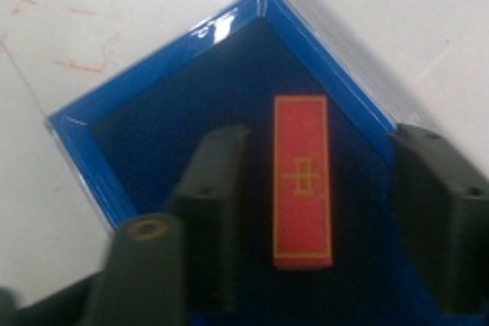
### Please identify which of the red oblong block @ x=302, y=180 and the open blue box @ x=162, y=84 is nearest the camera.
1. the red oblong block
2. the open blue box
1

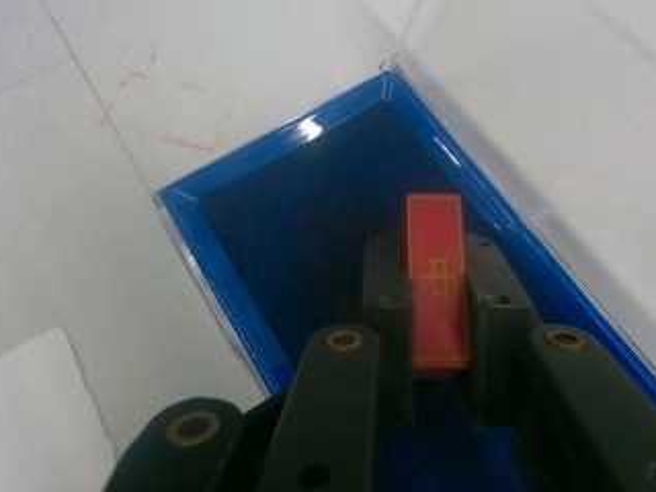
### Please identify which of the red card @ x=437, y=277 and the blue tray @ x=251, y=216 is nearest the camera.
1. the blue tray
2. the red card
2

